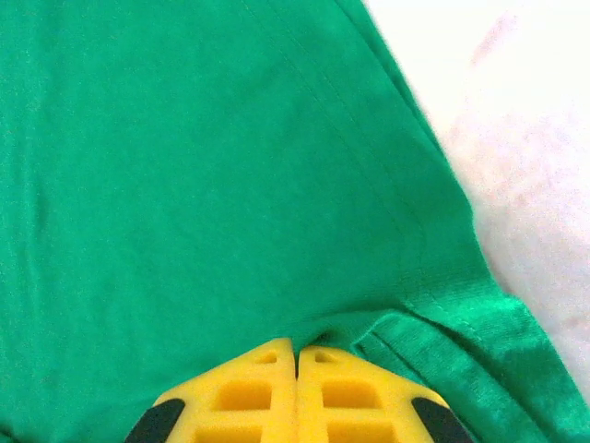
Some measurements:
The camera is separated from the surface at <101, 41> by 5.8 in.
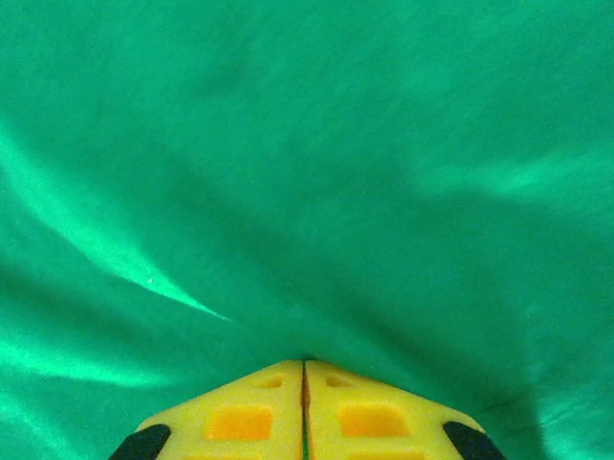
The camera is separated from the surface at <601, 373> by 2.8 in.
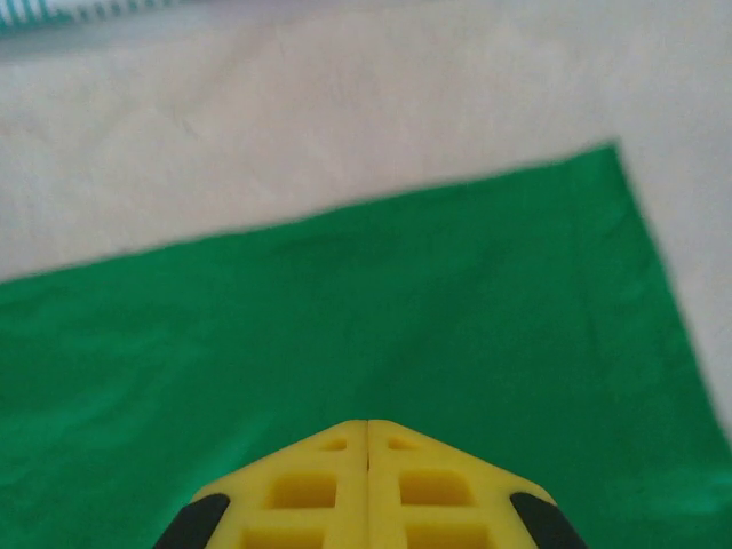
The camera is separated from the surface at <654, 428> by 6.1 in.
